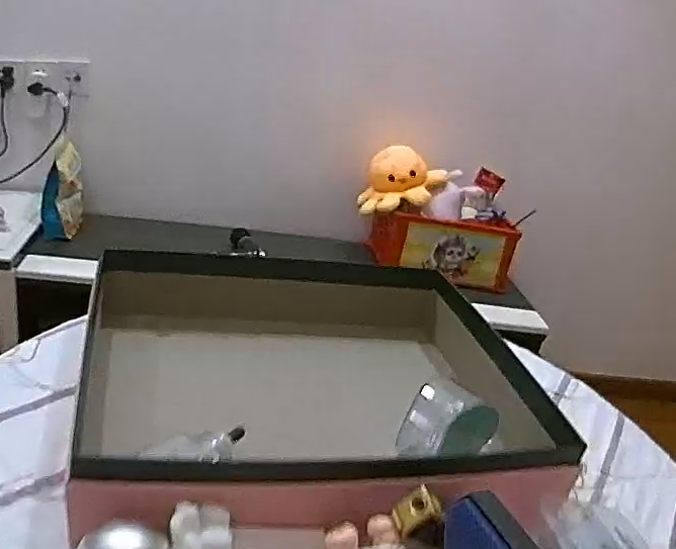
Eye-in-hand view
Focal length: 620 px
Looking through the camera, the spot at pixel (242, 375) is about 1.4 feet away.
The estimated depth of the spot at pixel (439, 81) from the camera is 5.0 feet.
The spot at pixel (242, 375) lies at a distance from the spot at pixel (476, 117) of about 4.3 feet.
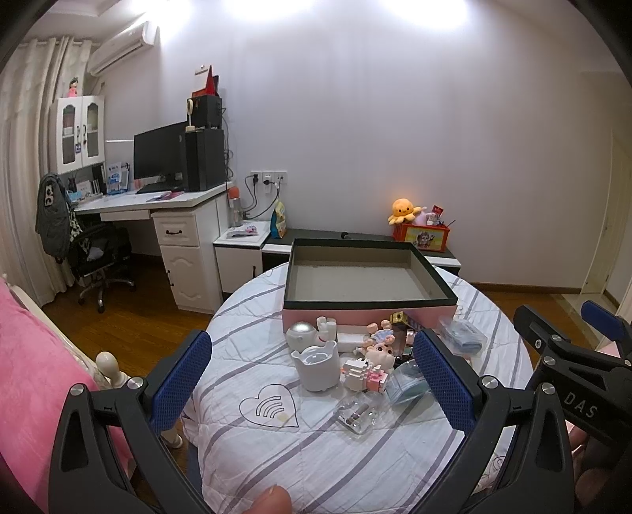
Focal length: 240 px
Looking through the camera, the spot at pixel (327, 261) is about 1.8 feet away.
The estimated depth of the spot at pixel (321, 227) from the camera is 5.4 feet.
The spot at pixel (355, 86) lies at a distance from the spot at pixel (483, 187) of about 3.7 feet.
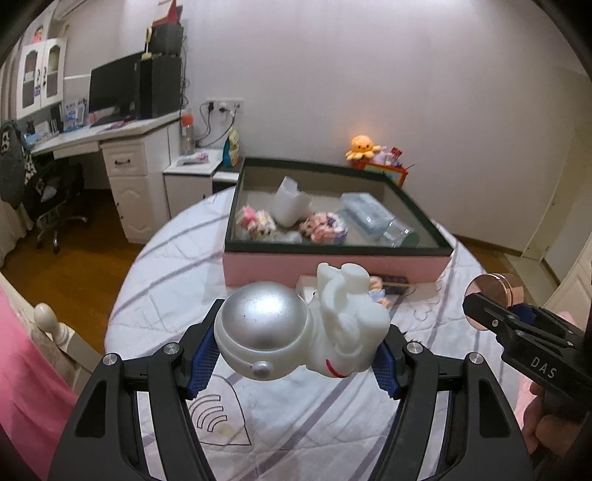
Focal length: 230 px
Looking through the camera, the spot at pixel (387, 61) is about 3.2 feet away.
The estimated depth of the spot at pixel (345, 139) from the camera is 4.4 feet.
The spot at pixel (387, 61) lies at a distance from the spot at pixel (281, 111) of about 2.5 feet.
